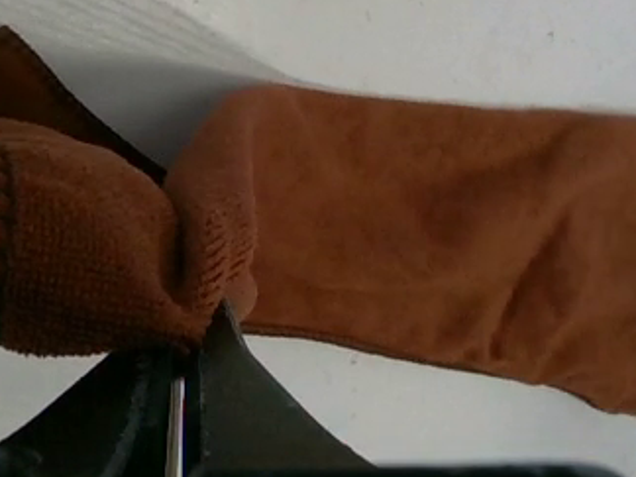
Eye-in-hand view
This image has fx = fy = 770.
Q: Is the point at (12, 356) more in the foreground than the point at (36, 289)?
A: No.
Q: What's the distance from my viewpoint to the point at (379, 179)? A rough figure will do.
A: About 34 cm.
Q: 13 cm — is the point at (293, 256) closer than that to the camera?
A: No.
